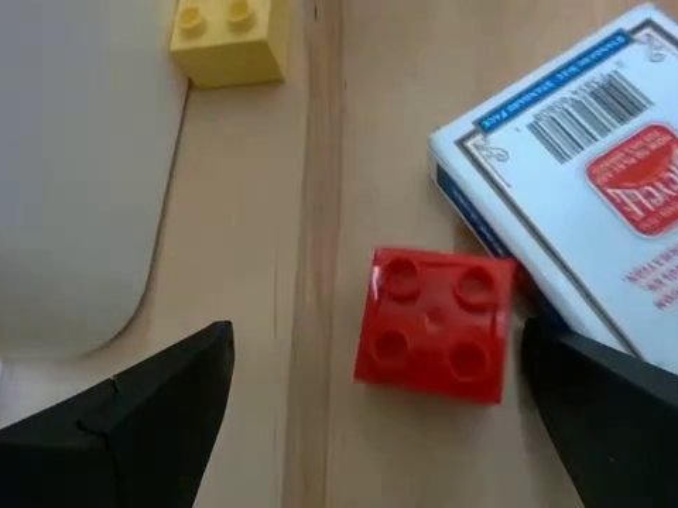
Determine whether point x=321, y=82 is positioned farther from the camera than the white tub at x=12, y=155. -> yes
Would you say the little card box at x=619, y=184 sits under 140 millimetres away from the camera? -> yes
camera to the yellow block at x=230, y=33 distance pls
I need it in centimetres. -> 13.9 centimetres
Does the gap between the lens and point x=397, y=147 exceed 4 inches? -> yes
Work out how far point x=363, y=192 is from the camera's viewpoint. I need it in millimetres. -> 137 millimetres
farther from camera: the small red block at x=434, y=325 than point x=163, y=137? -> no
